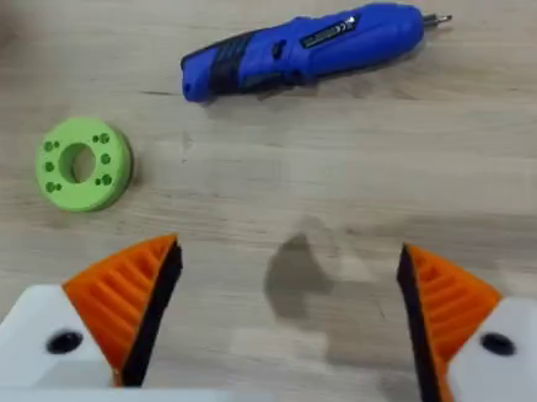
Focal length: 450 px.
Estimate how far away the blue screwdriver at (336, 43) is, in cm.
38.7
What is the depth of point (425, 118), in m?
0.381
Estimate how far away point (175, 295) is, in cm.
40.5
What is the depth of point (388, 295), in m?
0.374
